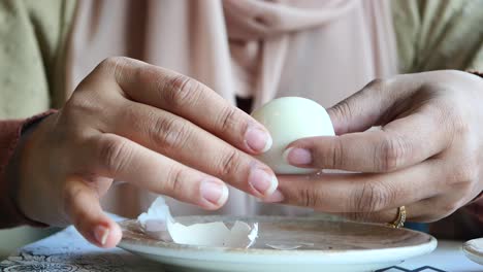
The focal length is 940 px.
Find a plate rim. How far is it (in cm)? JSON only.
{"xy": [285, 256], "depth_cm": 43.7}
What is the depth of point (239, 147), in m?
0.507
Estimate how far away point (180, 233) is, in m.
0.504
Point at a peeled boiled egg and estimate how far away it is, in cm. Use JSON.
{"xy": [291, 129], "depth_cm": 52.1}
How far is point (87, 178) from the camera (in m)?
0.510
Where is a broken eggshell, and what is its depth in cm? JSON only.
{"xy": [196, 231], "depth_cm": 50.9}
